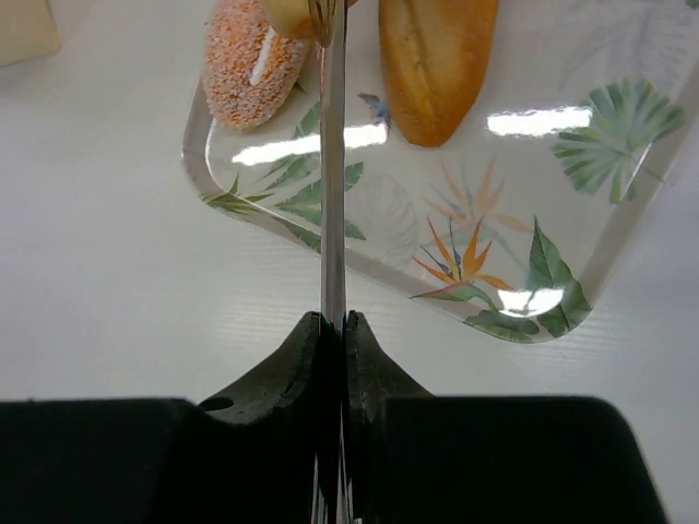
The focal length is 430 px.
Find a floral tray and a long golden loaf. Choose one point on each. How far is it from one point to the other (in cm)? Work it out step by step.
Floral tray: at (500, 226), depth ≈ 28.4 cm
Long golden loaf: at (435, 40), depth ≈ 23.0 cm
Gap in the image plane ≈ 10.9 cm
Depth gap = 28.4 − 23.0 = 5.4 cm
Total distance = √(gap in the image plane² + depth gap²) = √(10.9² + 5.4²) = 12.2 cm
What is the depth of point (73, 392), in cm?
39.8
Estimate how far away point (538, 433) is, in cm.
3.2
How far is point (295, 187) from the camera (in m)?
0.314
